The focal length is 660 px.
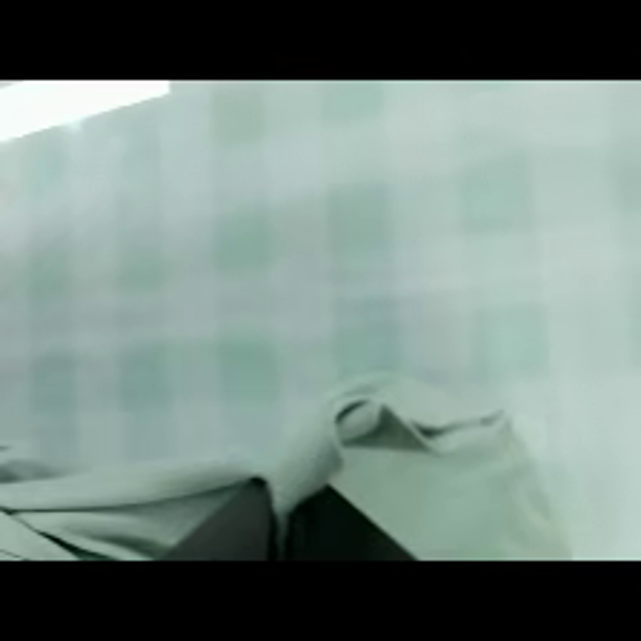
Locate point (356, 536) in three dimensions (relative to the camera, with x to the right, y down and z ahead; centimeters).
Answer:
(1.7, 3.9, 14.2)

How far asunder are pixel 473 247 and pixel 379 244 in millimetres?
54

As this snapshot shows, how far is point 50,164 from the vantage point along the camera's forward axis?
46.9cm

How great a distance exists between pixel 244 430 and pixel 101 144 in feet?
0.74

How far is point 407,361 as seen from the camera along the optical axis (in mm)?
374

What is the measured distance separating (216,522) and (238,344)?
0.27 meters

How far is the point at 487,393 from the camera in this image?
35.7 cm

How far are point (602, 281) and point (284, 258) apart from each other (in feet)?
0.59

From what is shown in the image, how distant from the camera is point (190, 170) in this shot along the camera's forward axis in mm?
431

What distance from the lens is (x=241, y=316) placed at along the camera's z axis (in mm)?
414

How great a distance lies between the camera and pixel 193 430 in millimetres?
411

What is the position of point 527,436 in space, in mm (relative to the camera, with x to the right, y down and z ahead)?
(132, 43, 347)

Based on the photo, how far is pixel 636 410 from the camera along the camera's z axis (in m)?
0.33

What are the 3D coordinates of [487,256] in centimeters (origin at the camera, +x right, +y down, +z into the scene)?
(11.6, -5.6, 36.4)

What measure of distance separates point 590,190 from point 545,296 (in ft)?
0.19

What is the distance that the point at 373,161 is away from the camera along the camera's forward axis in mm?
389

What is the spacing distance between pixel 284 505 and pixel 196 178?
29.4 centimetres

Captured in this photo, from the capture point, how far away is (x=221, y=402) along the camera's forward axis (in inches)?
16.10
